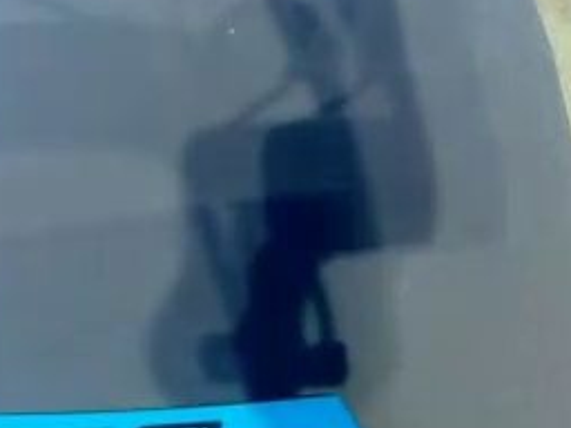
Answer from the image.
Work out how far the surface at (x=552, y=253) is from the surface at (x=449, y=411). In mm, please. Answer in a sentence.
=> I'd say 155 mm.
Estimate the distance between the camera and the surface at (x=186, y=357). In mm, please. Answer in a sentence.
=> It's 321 mm away.
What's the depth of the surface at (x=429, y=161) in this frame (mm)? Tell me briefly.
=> Looks like 351 mm.
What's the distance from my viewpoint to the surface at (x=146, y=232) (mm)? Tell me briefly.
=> About 334 mm.
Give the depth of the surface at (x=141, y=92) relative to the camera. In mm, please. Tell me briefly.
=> 350 mm, roughly.
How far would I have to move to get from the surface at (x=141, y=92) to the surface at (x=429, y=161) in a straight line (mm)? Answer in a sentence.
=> The distance is about 227 mm.
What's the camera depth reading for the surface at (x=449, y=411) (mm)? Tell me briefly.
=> About 323 mm from the camera.
